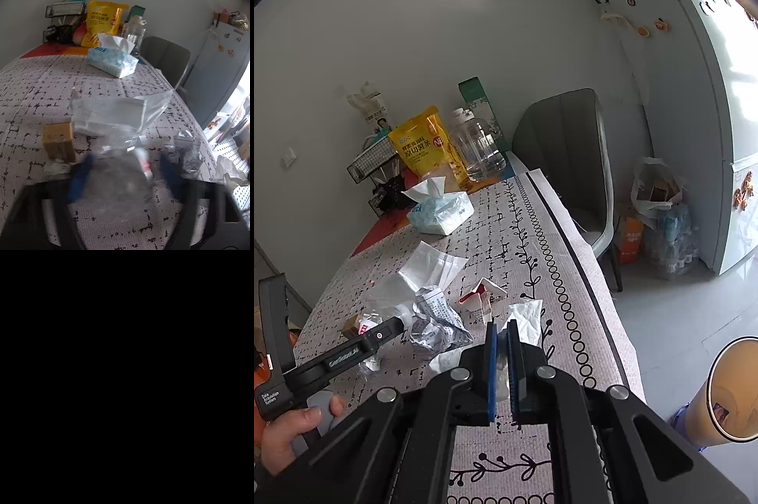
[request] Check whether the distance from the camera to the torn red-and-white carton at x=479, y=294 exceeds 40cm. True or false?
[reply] False
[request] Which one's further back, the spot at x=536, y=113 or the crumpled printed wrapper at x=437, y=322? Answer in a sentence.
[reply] It would be the spot at x=536, y=113.
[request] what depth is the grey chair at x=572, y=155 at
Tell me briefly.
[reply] Roughly 80.7cm from the viewpoint.
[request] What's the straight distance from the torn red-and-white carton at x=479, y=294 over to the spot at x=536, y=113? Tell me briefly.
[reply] Approximately 89.2cm.
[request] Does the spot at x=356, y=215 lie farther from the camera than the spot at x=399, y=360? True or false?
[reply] True
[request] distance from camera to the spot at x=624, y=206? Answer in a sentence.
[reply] That's 109.5cm.
